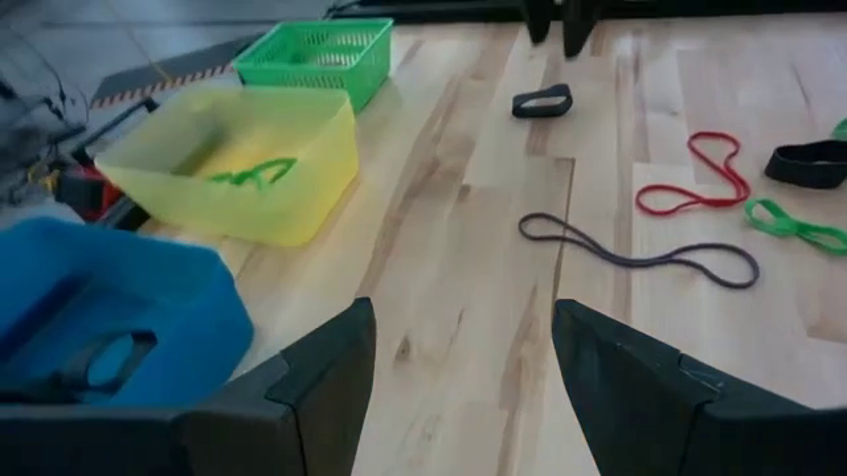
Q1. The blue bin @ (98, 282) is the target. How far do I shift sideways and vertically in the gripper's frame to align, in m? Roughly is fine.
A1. left: 0.26 m and down: 0.09 m

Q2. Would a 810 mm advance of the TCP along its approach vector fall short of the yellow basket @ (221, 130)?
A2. no

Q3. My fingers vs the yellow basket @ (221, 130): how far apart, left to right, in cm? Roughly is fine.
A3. left: 22 cm

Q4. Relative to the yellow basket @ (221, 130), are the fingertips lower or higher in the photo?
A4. lower

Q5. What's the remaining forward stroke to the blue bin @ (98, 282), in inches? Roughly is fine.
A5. 8 in

